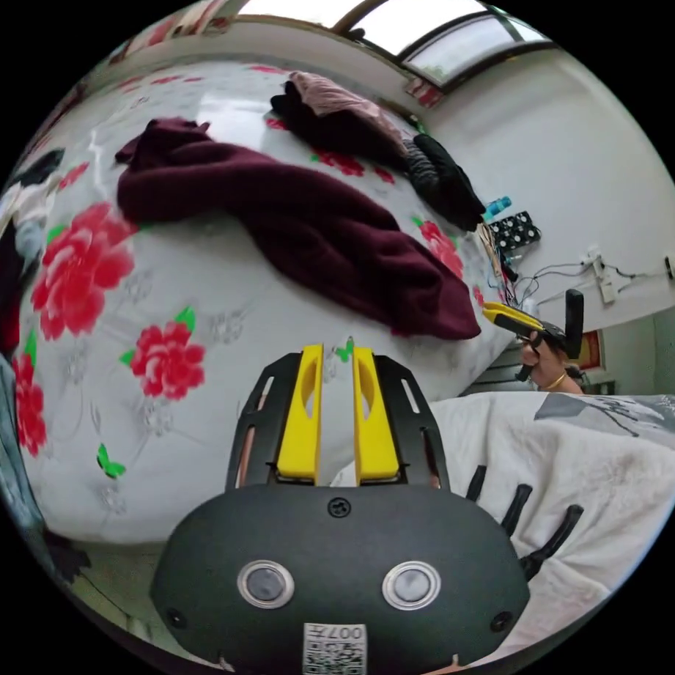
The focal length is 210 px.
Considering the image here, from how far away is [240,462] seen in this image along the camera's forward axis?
6.0 cm

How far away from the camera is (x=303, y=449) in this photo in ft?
0.215

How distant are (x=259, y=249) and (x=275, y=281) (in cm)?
5.6

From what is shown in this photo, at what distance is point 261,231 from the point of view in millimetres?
263

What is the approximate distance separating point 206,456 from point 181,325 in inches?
6.02

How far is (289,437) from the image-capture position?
0.069m

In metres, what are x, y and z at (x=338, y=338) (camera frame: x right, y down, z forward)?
(0.002, 0.001, 0.308)

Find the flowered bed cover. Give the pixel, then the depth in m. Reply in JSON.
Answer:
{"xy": [172, 297], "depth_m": 0.202}

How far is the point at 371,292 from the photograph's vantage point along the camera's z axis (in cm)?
33.4

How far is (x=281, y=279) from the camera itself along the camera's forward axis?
0.282 m

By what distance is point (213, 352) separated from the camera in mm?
217

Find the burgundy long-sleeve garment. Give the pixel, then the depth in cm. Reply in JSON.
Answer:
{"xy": [303, 226], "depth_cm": 26.5}

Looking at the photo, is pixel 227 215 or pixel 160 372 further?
pixel 227 215

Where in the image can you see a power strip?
(597, 273)

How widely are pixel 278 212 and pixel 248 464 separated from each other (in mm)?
301

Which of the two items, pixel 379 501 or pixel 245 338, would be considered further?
pixel 245 338

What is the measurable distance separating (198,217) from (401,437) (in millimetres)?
352

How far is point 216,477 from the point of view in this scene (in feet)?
0.587

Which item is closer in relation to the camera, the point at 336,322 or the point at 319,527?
the point at 319,527

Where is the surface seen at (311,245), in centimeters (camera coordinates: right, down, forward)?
(-3.7, -12.9, 27.4)
